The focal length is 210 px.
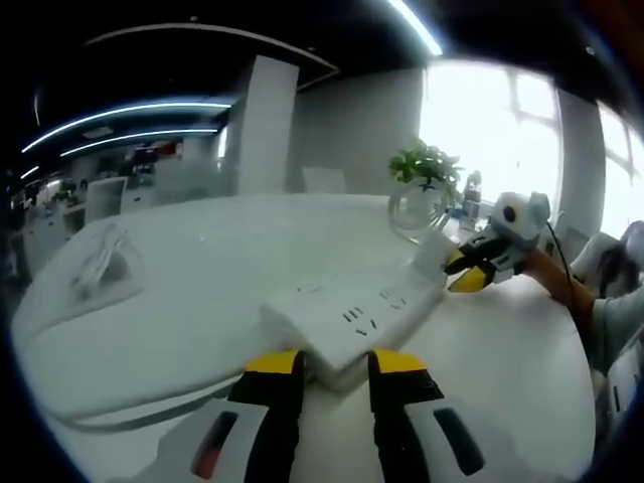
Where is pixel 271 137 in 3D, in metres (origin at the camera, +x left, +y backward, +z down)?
(0.756, -2.347, -1.484)

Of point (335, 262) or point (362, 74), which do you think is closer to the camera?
point (335, 262)

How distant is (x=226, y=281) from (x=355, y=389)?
0.18 m

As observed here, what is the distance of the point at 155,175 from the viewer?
0.72m

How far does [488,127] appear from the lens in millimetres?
1362

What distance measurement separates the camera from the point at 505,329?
0.17m

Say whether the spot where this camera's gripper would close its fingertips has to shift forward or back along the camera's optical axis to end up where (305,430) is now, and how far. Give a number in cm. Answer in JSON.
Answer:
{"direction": "back", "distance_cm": 4.0}

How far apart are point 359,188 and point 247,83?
2109mm

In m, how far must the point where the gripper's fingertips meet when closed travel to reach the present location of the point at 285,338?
0.03

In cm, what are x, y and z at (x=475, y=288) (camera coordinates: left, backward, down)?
(-17.0, -20.4, 4.1)

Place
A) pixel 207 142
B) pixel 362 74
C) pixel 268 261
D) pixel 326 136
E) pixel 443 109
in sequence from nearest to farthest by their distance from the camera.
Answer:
1. pixel 268 261
2. pixel 443 109
3. pixel 362 74
4. pixel 326 136
5. pixel 207 142

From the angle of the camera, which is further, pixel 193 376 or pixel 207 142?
pixel 207 142

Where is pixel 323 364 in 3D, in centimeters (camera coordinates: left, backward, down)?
(0.4, -10.4, 6.0)

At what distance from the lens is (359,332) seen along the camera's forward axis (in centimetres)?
12.4

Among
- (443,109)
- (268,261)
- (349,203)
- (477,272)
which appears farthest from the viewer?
(443,109)

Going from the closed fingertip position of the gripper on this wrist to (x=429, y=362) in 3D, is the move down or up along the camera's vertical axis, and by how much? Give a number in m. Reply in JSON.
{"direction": "down", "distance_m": 0.034}

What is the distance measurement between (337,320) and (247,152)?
2.65m

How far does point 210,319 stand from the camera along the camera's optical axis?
156 millimetres

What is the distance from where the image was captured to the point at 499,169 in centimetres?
142.0

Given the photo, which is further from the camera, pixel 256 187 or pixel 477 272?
pixel 256 187

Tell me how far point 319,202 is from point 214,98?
386.4 cm

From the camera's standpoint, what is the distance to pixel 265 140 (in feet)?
7.58

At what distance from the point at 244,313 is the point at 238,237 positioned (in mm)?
216

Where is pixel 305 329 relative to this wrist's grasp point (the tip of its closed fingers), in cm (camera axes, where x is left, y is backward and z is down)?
(1.2, 0.8, -0.7)

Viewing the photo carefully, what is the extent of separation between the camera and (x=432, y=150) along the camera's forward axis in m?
0.79

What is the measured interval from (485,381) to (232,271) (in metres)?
0.28

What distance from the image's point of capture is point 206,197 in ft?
2.98
